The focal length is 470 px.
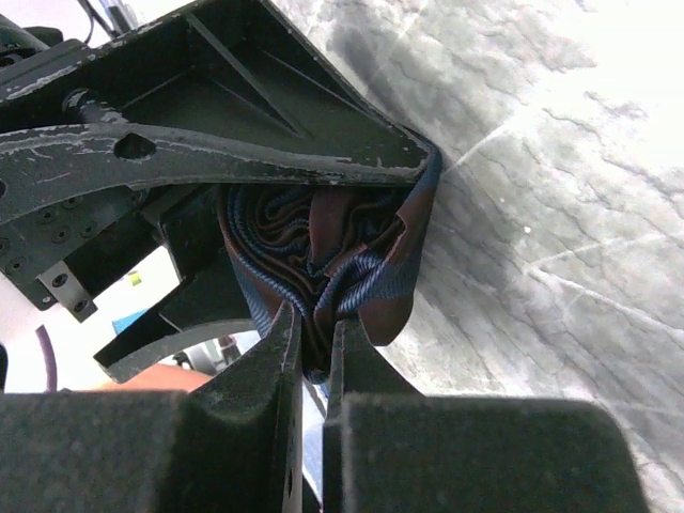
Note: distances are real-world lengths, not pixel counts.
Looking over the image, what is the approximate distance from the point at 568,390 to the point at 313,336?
0.253 feet

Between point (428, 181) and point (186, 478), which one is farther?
point (428, 181)

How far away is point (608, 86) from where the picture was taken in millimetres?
88

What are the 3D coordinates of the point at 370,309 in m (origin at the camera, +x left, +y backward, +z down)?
(-0.008, -0.127, 0.014)

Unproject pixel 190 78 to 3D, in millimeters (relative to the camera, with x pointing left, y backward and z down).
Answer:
(45, -136, -53)

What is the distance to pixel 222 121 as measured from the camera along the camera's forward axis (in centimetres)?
12.9

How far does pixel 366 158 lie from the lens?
0.129m

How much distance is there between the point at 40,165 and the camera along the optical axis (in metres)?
0.105

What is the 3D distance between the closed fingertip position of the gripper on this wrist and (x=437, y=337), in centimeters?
5.9

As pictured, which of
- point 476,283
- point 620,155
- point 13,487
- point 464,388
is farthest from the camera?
point 464,388

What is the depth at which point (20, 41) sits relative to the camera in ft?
0.581

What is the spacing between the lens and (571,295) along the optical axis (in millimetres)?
117

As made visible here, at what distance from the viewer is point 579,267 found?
11.1 centimetres

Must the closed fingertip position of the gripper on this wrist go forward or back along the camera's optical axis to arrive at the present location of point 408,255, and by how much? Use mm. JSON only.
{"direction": "back", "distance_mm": 19}

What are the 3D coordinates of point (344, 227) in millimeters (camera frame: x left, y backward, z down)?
(-1, -136, -9)

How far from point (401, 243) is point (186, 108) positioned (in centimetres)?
7.1

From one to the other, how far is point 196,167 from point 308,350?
0.183ft

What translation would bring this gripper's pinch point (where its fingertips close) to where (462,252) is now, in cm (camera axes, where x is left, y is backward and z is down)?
(-4.5, 0.0, -1.9)

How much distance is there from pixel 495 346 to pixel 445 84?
85mm

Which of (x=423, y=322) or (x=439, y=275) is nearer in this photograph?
(x=439, y=275)

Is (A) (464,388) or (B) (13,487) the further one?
(A) (464,388)

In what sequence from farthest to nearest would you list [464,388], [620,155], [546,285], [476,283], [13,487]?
1. [464,388]
2. [476,283]
3. [546,285]
4. [620,155]
5. [13,487]

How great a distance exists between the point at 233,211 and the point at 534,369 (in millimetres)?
104

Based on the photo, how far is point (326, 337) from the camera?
0.110 m

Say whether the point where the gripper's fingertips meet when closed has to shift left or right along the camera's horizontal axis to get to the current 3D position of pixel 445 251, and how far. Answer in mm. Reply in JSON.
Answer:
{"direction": "right", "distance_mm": 41}

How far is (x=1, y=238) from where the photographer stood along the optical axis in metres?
0.128

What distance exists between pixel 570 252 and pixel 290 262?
0.075 metres
